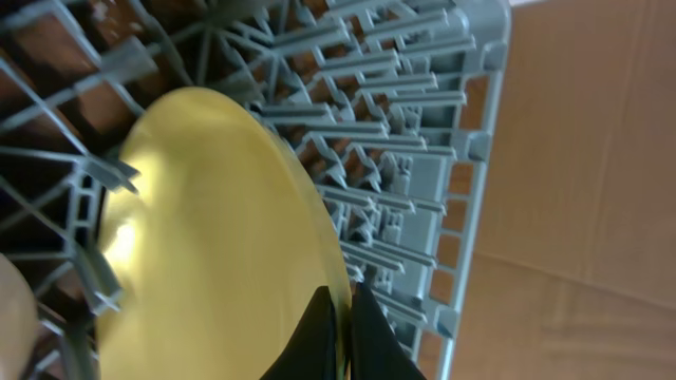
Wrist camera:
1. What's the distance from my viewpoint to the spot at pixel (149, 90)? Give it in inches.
8.4 in
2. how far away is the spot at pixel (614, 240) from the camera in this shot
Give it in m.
0.425 m
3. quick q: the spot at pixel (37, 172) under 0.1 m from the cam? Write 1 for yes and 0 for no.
0
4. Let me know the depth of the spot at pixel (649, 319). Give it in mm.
395 mm
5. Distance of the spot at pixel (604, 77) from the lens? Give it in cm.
45.5 cm
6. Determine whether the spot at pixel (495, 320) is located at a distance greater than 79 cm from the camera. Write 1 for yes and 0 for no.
0
